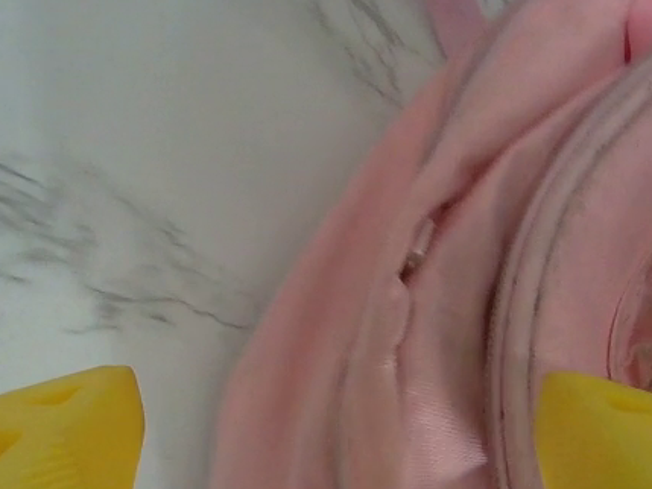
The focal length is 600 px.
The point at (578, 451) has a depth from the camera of 3.2 in.
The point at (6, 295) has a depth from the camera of 6.0 in.
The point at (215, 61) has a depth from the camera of 6.9 in.
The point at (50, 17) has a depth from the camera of 6.2 in.
